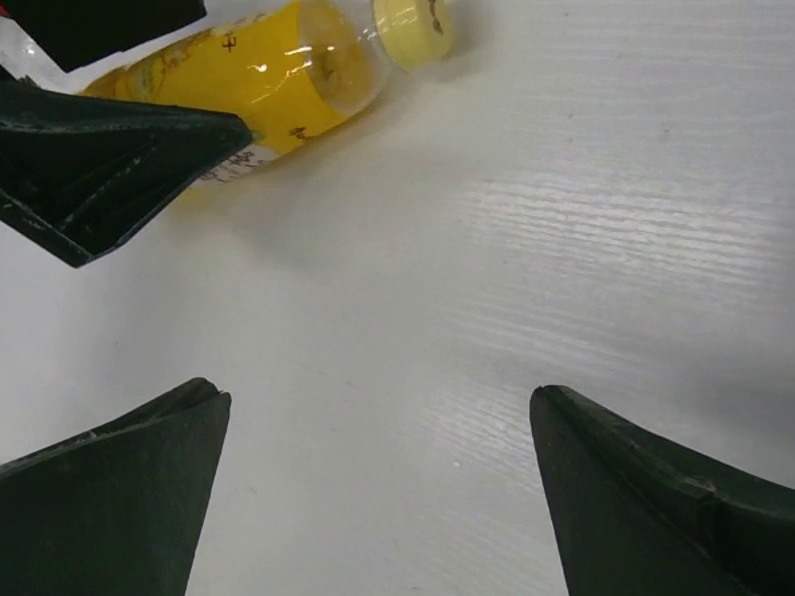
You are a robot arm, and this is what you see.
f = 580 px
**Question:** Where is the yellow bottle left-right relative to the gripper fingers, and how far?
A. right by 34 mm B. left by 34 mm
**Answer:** B. left by 34 mm

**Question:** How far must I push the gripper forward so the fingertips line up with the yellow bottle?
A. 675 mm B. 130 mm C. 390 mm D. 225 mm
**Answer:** B. 130 mm

